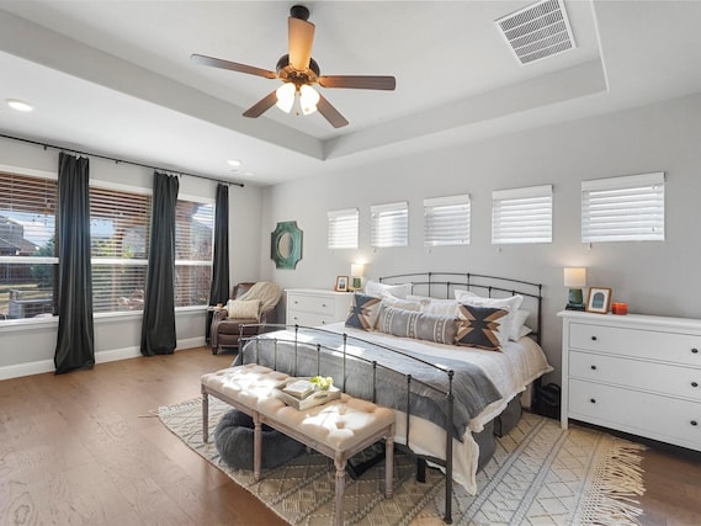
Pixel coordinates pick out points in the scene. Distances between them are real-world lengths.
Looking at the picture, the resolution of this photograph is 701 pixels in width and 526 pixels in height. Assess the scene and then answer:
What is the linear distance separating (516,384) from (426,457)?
113cm

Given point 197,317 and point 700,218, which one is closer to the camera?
point 700,218

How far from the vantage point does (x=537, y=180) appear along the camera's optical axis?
3.49 meters

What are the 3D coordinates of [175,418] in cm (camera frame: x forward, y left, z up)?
(308, 148, -132)

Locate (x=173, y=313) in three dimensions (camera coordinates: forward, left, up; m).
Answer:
(5.20, 2.53, -0.72)

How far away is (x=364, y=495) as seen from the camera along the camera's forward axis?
207cm

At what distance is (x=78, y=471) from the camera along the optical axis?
7.56ft

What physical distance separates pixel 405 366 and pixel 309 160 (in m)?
3.20

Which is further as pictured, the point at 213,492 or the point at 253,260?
the point at 253,260

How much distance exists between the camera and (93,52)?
2.77 m

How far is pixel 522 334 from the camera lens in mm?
3248

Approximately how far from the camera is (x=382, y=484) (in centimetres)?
217

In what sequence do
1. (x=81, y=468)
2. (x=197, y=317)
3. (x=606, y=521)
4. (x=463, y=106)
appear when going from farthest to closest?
(x=197, y=317)
(x=463, y=106)
(x=81, y=468)
(x=606, y=521)

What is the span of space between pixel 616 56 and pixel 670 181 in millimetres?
1254

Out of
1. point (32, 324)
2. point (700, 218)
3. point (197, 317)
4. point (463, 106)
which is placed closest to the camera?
point (700, 218)

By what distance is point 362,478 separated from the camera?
2226 mm

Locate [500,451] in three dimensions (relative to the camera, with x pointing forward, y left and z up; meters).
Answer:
(2.59, -1.09, -1.36)

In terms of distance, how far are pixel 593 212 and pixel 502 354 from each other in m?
1.59

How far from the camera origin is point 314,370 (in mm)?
2628

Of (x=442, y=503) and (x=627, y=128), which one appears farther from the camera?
(x=627, y=128)

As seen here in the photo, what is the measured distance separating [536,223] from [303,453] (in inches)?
115

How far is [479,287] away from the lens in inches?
150

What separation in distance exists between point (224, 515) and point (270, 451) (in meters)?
0.46
